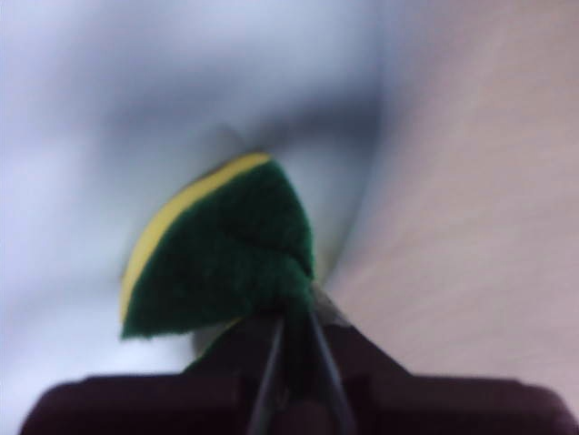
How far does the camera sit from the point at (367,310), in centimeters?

Around 26.9 centimetres

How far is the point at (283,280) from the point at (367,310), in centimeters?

Around 15.5 centimetres

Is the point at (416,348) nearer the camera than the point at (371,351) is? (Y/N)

N

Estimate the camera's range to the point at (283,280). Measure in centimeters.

Around 12.9 centimetres

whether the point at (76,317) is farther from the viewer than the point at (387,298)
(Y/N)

N

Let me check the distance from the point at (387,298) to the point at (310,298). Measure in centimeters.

Around 17.3 centimetres

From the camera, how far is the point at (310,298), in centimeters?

Around 11.7 centimetres

